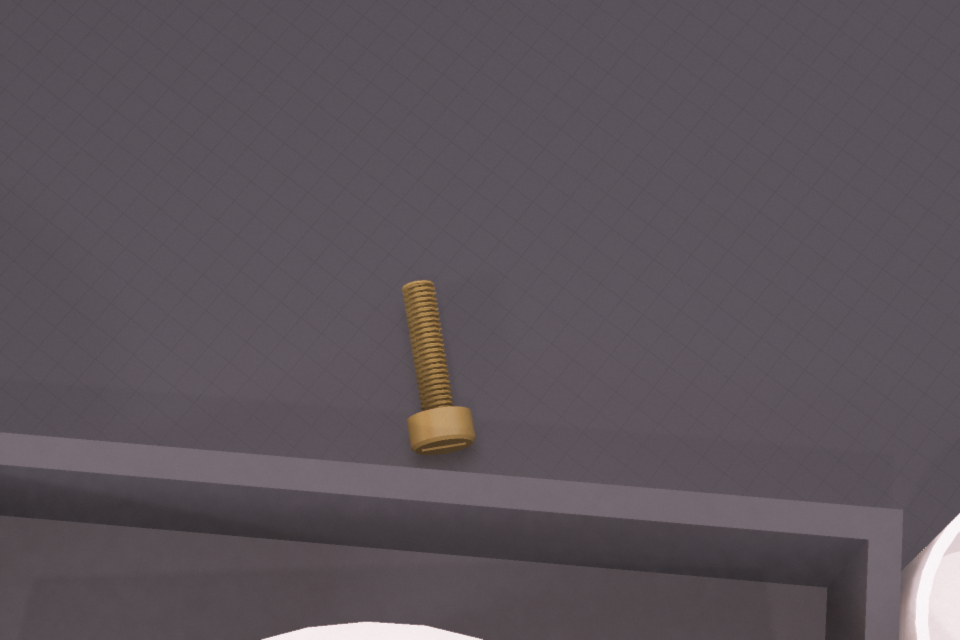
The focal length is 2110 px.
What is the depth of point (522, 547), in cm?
58.8
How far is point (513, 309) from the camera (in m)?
0.633
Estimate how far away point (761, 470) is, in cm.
61.8
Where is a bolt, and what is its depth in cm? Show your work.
Pixel: (433, 380)
Edge pixels: (416, 281), (445, 453)
Apparent size = √((445 − 416)² + (453 − 281)²) = 174 px
Actual size ≈ 5.2 cm
Depth = focal length × actual size ÷ apparent size = 2110 × 5.2 ÷ 174 = 63.1 cm
